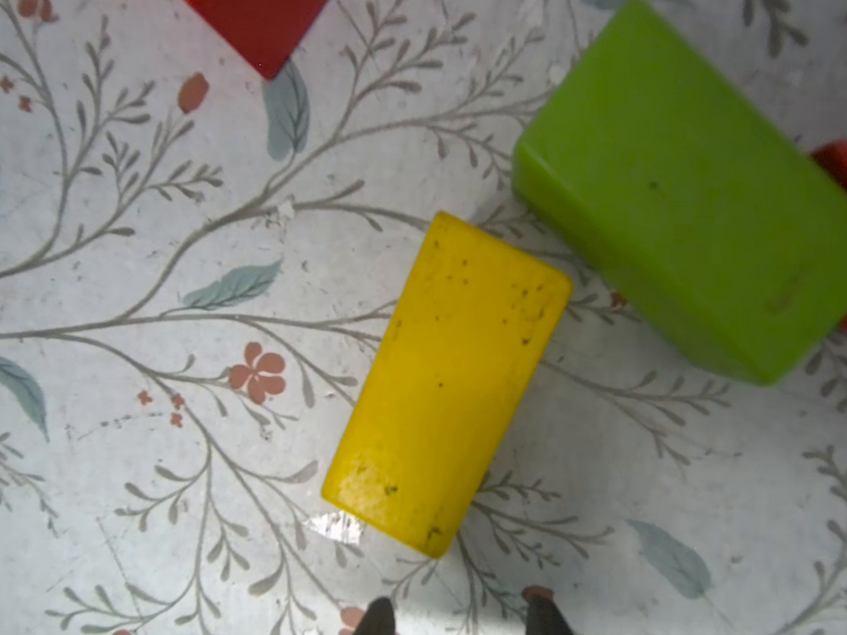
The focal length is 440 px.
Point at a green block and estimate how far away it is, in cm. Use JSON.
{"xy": [715, 226], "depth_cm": 7.4}
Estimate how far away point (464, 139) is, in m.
0.103
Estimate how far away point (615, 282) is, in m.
0.097
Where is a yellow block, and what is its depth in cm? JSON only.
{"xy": [483, 299], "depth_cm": 8.0}
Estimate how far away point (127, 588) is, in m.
0.128
